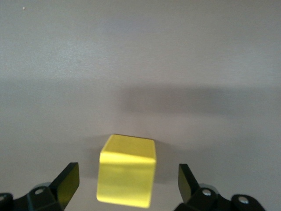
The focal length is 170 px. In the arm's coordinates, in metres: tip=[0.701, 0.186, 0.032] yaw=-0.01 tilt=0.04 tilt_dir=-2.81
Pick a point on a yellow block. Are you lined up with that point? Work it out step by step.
Yellow block: pixel (127, 177)
Going straight down, the gripper lands at: (130, 168)
Offset right in the picture ≈ -0.001 m
Offset up in the picture ≈ -0.001 m
Picture right, in the arm's axes = (cos(yaw), sin(yaw)) = (cos(-0.01), sin(-0.01)) = (1.000, -0.010)
Picture up, in the arm's axes = (-sin(yaw), cos(yaw)) = (0.010, 1.000)
Move = offset right · picture right + offset up · picture up = -0.001 · (1.000, -0.010) + (-0.001) · (0.010, 1.000) = (-0.001, -0.001) m
Target = tip + move = (0.701, 0.186) + (-0.001, -0.001) = (0.700, 0.185) m
Distance to move = √((-0.001)² + (-0.001)²) = 0.001 m
Lined up (within 0.02 m)? 0.001 < 0.02, so yes
